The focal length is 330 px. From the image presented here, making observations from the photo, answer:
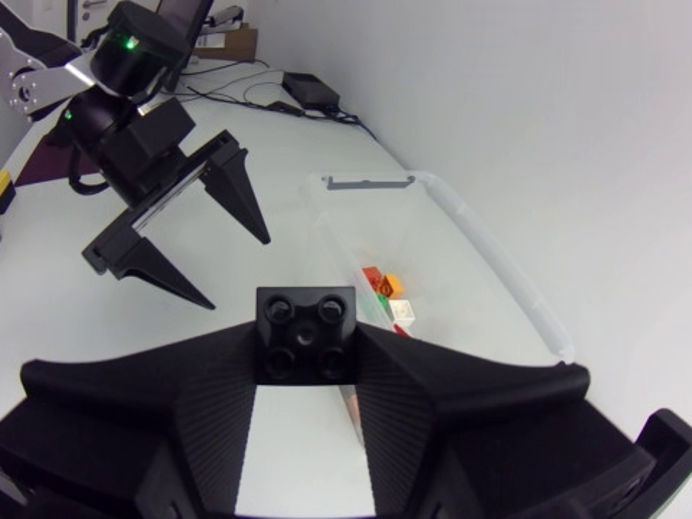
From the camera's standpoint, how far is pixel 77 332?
29.2cm

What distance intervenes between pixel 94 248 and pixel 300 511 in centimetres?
29.5

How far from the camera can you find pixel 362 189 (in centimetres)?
36.9

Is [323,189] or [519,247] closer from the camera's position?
[323,189]

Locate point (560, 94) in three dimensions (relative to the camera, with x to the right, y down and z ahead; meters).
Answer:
(0.360, -0.259, 0.402)

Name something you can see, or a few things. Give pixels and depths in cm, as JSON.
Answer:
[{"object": "black brick", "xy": [307, 320], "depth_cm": 9.6}]

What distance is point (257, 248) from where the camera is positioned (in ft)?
1.557

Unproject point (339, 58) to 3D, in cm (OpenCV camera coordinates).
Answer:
(-0.7, -68.9, 97.8)

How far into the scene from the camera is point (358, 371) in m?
0.093

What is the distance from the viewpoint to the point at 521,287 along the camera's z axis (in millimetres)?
302

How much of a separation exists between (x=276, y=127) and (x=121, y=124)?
65.1cm

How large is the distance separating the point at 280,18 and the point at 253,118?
3.557 ft

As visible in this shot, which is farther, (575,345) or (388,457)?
(575,345)

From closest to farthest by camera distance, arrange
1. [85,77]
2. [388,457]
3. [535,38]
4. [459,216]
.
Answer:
[388,457], [85,77], [459,216], [535,38]

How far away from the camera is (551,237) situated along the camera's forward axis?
48.4 centimetres

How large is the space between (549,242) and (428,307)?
27.1 centimetres

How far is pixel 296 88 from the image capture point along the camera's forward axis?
94.6cm

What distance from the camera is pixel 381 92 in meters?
0.830
